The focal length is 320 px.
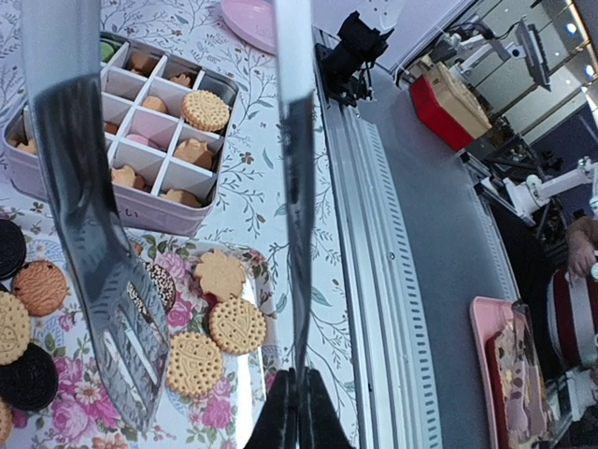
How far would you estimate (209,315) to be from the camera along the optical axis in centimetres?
23.6

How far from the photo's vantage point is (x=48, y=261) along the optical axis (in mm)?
183

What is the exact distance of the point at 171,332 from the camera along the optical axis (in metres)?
0.219

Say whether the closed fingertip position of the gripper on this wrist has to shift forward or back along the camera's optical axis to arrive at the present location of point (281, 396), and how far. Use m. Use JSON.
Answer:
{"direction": "back", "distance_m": 0.019}

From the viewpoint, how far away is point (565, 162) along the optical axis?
2.553m

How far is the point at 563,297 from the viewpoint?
2.264 ft

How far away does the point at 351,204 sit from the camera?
417 millimetres

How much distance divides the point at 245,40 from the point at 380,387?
1.811ft

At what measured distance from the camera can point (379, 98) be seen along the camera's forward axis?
665 millimetres

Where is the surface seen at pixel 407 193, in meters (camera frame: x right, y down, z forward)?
(0.188, -0.046, 0.516)

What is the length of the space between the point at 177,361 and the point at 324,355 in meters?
0.142

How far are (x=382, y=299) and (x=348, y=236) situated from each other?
87 mm

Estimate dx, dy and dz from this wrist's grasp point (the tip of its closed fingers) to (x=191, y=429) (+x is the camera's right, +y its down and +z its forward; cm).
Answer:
(-7.7, 10.0, 9.5)

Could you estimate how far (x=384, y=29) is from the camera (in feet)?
1.493

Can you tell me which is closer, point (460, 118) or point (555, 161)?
point (460, 118)

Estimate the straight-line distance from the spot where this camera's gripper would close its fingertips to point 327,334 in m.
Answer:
0.215

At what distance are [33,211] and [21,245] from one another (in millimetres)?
29

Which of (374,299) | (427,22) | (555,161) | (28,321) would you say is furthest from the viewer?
(555,161)

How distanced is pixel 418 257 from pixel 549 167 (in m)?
3.531

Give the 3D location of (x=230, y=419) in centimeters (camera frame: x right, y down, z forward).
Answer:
(-5.1, 15.2, 20.7)

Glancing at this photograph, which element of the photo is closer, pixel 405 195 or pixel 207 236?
pixel 207 236

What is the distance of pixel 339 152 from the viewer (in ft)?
1.515

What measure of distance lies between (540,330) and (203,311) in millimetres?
859

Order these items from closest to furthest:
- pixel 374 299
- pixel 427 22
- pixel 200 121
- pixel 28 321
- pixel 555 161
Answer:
pixel 28 321, pixel 200 121, pixel 374 299, pixel 427 22, pixel 555 161

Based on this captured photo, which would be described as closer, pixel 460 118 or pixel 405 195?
pixel 405 195

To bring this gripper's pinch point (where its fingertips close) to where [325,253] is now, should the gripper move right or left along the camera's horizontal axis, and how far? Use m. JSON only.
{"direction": "right", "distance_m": 0.032}

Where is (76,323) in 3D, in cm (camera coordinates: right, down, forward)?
(-15.6, 7.2, 18.0)
